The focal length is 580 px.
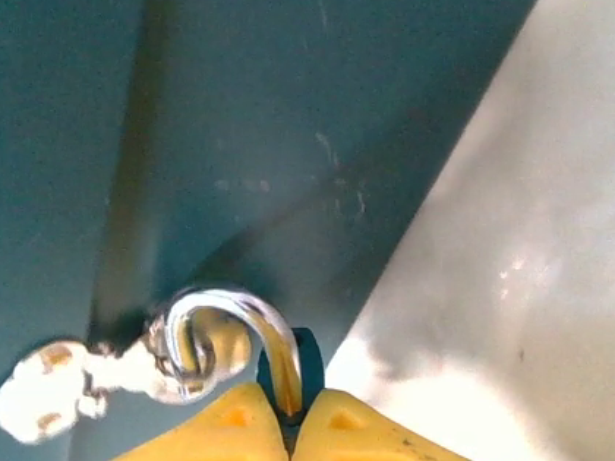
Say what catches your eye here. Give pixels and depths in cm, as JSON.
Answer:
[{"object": "padlock", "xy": [309, 362], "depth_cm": 9.6}, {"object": "painted tin", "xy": [261, 69], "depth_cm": 6.7}]

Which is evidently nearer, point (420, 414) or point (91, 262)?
point (91, 262)

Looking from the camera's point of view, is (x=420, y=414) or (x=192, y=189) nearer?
(x=192, y=189)

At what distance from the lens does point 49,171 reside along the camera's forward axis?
0.06 meters

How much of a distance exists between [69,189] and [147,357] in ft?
0.12

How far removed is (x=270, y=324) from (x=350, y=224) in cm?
2.4

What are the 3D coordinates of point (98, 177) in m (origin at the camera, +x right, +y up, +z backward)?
(-0.024, 0.006, -0.066)

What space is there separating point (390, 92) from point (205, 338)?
0.05 meters

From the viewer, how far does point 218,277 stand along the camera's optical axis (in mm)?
90

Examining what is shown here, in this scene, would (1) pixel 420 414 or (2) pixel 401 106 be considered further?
(1) pixel 420 414

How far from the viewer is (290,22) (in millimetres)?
65

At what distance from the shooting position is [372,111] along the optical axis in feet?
0.27

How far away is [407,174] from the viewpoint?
0.322 ft

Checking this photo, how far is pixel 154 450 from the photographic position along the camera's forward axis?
0.07 m

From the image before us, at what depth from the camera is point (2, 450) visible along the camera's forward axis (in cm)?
9.0

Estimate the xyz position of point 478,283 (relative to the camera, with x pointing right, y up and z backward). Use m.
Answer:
(0.029, -0.009, -0.099)

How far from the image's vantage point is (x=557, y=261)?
8.7 cm

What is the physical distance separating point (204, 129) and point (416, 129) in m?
0.04
